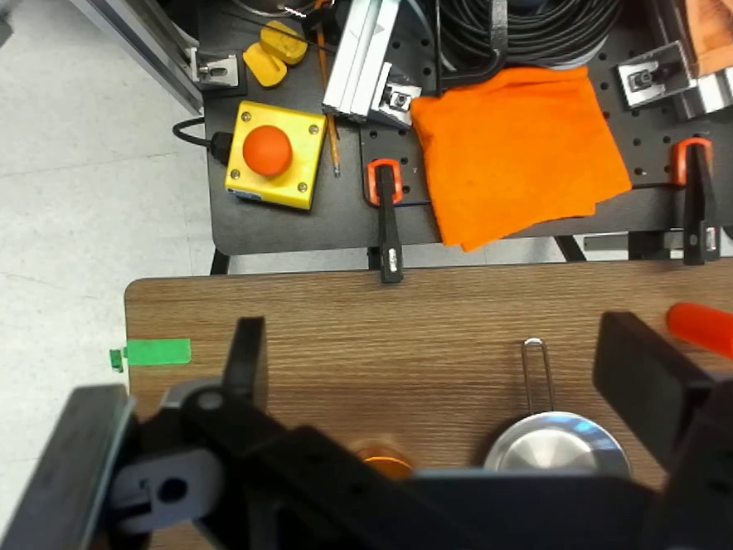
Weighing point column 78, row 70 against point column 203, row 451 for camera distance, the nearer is point column 203, row 451.
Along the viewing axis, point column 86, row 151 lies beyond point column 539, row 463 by 64cm.
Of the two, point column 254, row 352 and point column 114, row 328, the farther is point column 114, row 328.
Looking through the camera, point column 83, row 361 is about 124cm away.
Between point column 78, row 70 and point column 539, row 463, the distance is 114cm.
